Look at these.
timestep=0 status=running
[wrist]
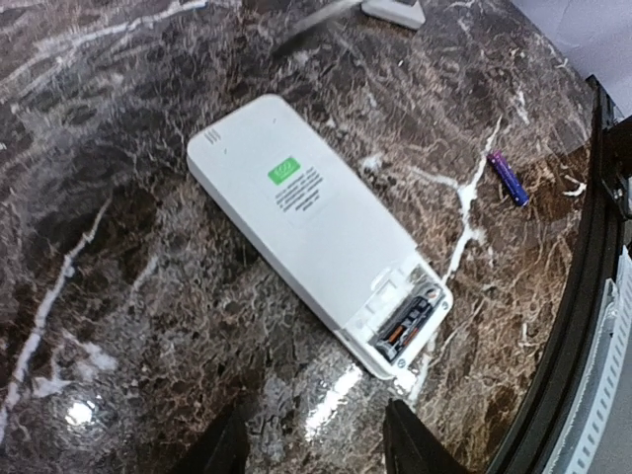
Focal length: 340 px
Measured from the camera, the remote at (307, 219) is 5 inches away.
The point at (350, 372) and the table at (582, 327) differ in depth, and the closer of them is the point at (350, 372).
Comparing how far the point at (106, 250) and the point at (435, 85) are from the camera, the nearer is the point at (106, 250).
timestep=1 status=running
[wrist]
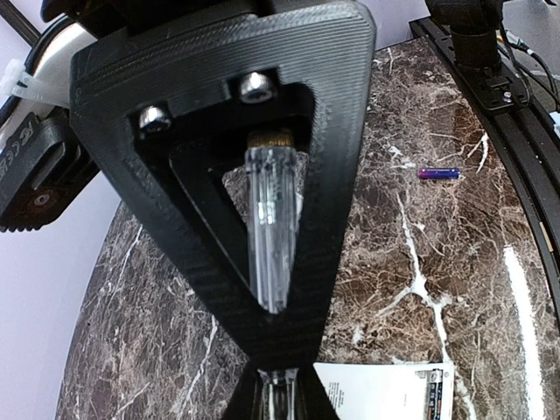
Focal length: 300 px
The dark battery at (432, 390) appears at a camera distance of 7 inches.
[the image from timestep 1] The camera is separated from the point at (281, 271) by 3 inches.
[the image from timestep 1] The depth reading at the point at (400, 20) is 18 inches.
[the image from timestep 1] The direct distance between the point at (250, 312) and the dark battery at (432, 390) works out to 7 inches.
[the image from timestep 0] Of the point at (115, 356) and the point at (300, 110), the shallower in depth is the point at (115, 356).
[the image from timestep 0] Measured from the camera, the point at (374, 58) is 8 inches away.
